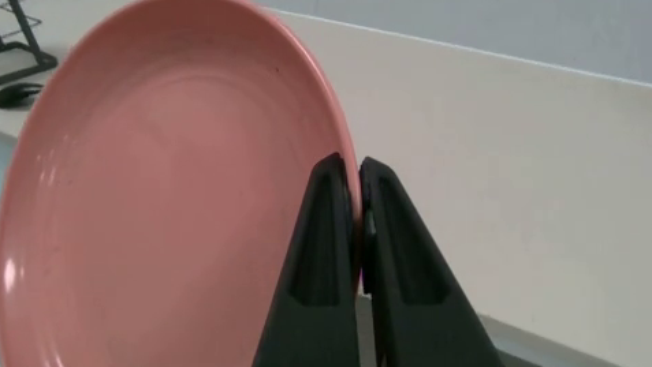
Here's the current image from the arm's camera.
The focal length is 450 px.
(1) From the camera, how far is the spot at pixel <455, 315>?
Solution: 7.7 centimeters.
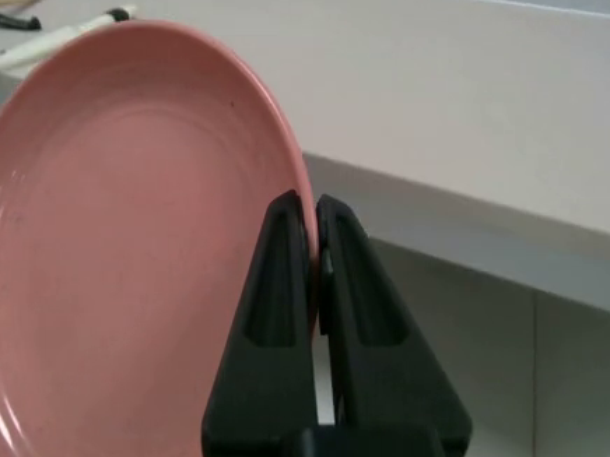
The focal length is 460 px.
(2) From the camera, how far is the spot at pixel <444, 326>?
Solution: 63.3 centimeters.
